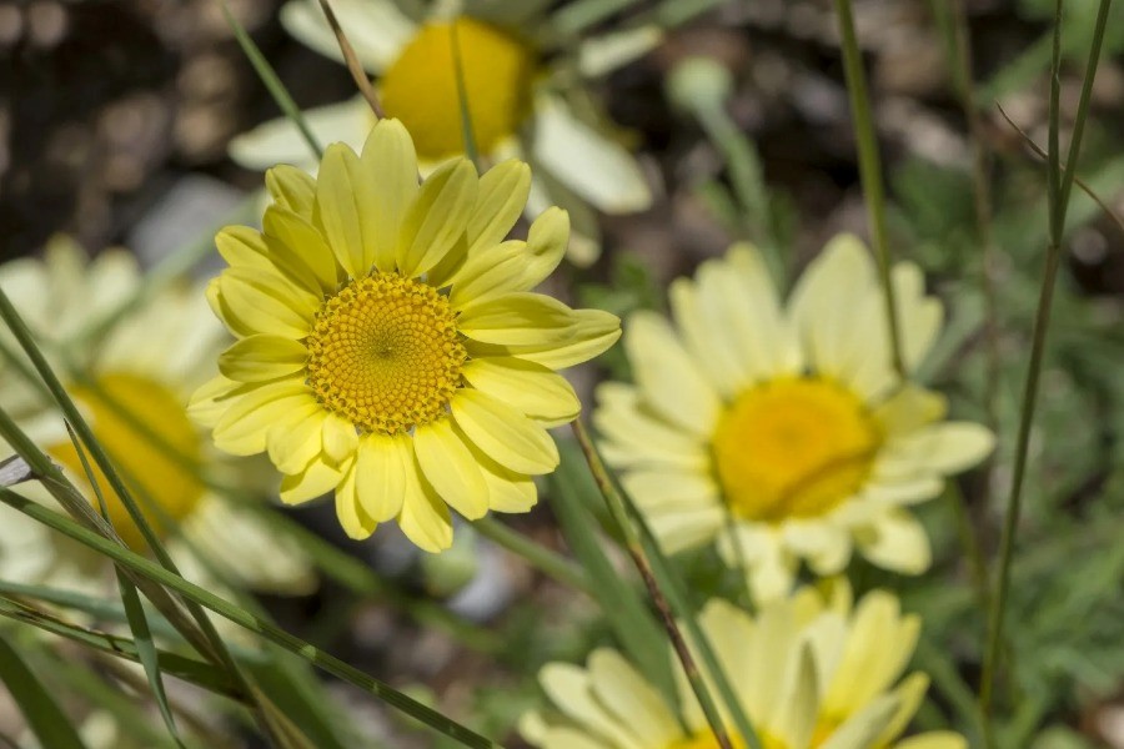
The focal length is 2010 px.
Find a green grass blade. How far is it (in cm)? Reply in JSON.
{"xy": [608, 578], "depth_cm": 22.2}
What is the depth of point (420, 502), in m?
0.18
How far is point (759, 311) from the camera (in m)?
0.26
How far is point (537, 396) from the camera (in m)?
0.18
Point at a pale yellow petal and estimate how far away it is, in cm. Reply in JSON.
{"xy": [390, 186], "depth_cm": 18.1}
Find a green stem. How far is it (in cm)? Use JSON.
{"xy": [533, 554], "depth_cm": 22.3}
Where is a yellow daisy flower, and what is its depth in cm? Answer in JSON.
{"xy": [396, 341], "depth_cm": 18.7}
